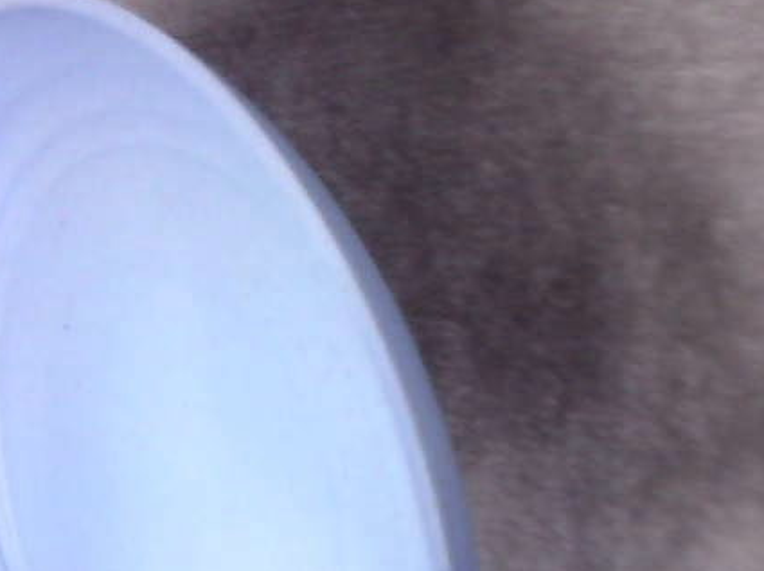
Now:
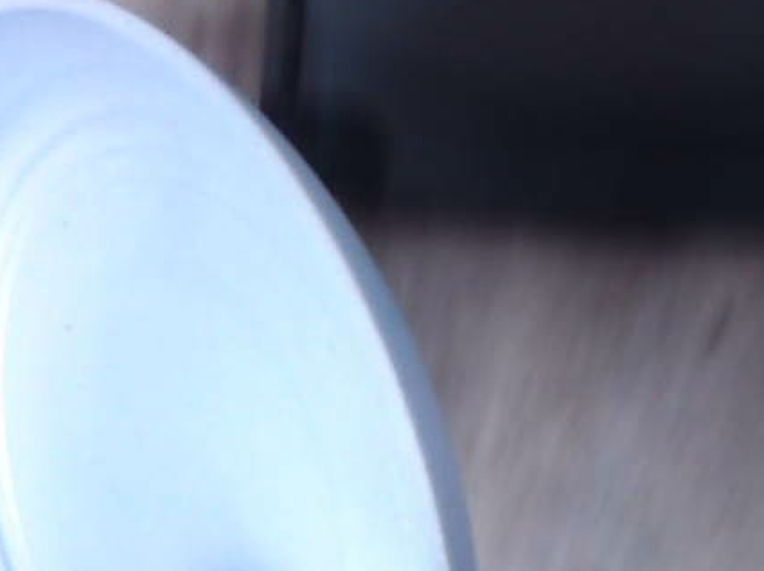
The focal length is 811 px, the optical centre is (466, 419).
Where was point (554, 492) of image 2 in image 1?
[302, 135]
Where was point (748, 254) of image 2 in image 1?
out of view
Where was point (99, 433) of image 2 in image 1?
out of view
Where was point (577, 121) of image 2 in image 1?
out of view
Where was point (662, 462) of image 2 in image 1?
[429, 59]
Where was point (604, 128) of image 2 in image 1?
out of view
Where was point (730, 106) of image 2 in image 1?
out of view
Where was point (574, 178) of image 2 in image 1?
out of view
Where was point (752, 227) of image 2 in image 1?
out of view
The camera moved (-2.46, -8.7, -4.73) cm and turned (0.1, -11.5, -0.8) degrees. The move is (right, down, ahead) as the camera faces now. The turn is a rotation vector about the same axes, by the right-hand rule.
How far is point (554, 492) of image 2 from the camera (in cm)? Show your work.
Same point in image 1: (302, 135)
Lens distortion: small
With the camera's turn undone = (302, 135) rotated by (-0.1, 11.5, 0.8) degrees = (471, 141)
Parallax in y = 141 − 492 = -351 px
Pixels from centre = 141 − 419 = -278 px
Depth = (focal length × move down − pixels from centre × move ahead) ÷ parallax = (811 × (-8.7) − (-278) × (-4.73)) ÷ (-351) = (-7055.7 − 1314.94) ÷ (-351) = -8370.64 ÷ (-351) = 23.8 cm
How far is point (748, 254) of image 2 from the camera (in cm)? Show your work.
Same point in image 1: out of view, so can't triangulate
Depth by eye ≈ 19.9 cm
